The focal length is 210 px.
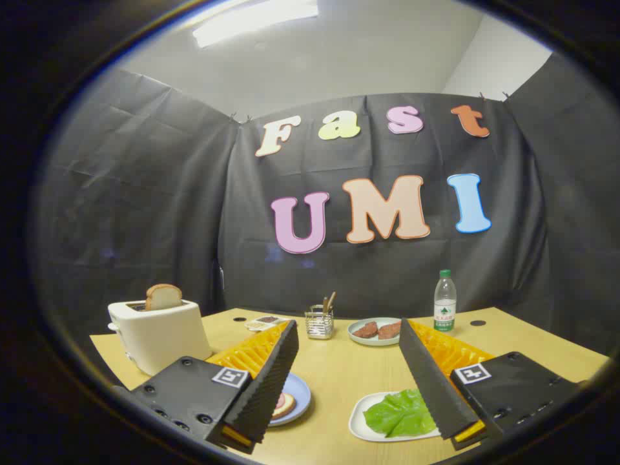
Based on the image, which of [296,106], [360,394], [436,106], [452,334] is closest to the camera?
[360,394]

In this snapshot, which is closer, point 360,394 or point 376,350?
point 360,394

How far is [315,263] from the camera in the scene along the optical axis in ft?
3.195

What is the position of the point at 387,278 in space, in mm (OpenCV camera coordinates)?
(326, 229, 845)

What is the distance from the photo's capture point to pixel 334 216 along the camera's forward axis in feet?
3.222

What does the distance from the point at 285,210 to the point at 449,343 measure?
3.399 ft

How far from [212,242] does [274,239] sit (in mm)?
374

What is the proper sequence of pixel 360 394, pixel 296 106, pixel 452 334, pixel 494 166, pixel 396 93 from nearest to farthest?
pixel 360 394, pixel 452 334, pixel 494 166, pixel 396 93, pixel 296 106

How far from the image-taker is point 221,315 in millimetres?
852

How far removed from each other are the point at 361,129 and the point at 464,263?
961 mm

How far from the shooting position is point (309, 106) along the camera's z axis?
121.1 centimetres

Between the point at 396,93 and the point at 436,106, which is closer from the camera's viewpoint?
the point at 436,106

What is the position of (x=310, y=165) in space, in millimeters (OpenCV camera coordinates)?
(-7, -412, 1085)

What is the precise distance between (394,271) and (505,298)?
1.854ft

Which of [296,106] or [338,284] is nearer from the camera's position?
[338,284]

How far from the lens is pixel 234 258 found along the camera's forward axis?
111.4 centimetres

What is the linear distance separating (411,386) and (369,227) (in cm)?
75.3

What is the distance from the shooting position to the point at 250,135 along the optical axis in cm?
127.9

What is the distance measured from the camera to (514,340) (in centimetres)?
26.0

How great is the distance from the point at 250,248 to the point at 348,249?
1.692ft

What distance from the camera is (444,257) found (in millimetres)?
768

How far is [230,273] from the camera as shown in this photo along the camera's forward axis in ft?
3.609

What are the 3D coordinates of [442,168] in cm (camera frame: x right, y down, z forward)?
(61.9, -37.2, 83.8)
